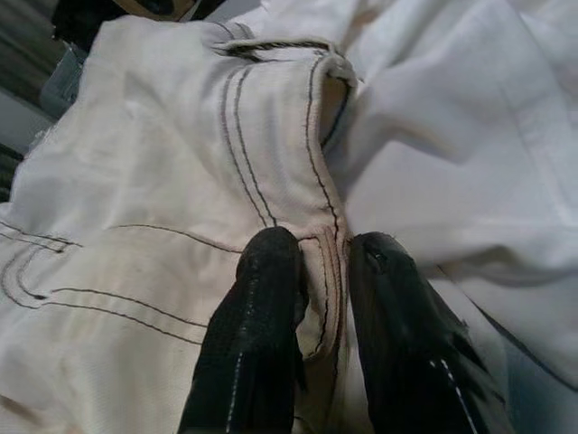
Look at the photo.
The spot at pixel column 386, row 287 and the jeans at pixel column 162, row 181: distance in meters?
0.097 m.
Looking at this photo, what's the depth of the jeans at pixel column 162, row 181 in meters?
0.137 m.
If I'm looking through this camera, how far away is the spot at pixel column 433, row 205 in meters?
0.097 m.
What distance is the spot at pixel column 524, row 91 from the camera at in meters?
0.091 m.
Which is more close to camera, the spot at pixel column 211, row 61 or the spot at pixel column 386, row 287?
The spot at pixel column 386, row 287.
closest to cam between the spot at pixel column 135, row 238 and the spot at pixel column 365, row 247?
The spot at pixel column 365, row 247.
